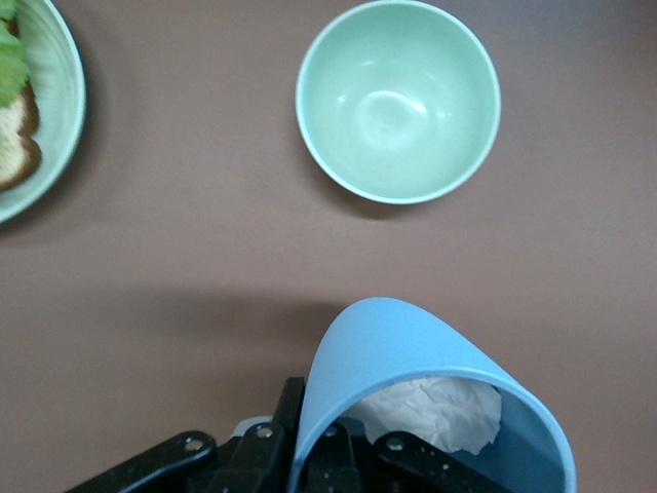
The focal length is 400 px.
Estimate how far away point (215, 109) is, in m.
0.30
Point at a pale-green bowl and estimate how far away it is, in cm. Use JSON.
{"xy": [400, 107], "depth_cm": 30.1}
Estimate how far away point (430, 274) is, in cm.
31.7
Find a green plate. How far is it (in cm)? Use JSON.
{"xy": [53, 57], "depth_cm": 28.3}
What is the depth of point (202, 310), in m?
0.30
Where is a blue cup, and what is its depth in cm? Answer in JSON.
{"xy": [384, 341], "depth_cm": 13.5}
